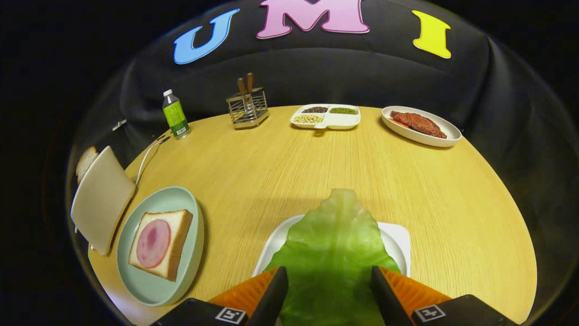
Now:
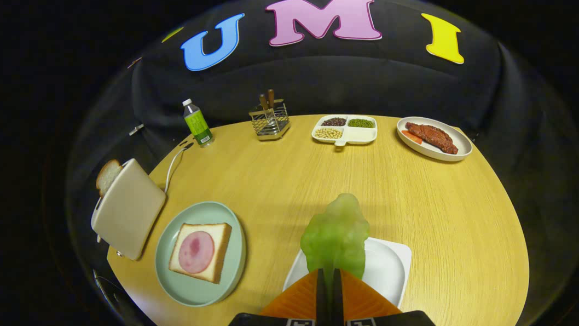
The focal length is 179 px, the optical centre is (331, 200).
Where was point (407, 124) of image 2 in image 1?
[393, 112]
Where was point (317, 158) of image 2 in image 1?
[294, 142]
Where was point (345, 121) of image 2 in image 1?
[327, 109]
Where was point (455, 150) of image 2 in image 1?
[443, 137]
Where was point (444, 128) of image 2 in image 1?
[430, 117]
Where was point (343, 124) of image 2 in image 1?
[325, 111]
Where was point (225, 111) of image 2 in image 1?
[206, 104]
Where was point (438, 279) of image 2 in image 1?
[444, 272]
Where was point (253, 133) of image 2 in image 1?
[229, 122]
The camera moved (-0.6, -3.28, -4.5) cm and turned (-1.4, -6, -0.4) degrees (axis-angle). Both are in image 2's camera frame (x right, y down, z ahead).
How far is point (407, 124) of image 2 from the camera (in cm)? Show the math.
Same point in image 1: (393, 112)
Lens distortion: too large to triangulate
Depth by eye ≈ 40.8 cm
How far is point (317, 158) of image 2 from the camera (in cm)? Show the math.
Same point in image 1: (294, 142)
Lens distortion: too large to triangulate
Depth by eye ≈ 37.0 cm
